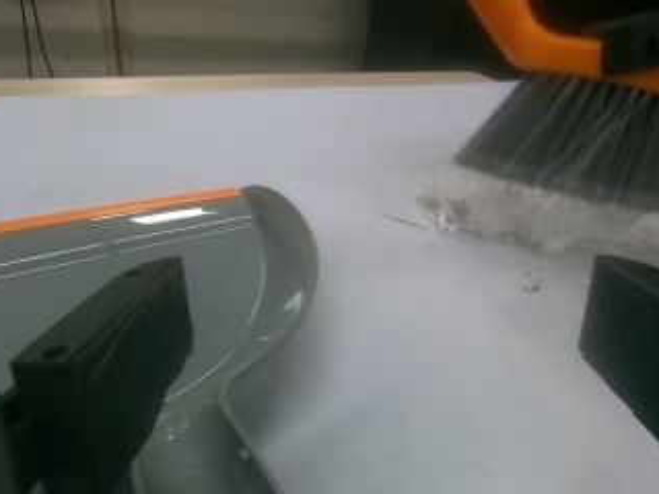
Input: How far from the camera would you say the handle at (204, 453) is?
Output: 13.7 centimetres
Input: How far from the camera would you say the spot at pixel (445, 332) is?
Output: 21.0 centimetres
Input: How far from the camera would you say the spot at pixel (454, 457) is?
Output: 16.0 centimetres
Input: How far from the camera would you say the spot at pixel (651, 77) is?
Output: 20.8 centimetres
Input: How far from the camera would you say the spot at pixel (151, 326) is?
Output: 7.7 centimetres
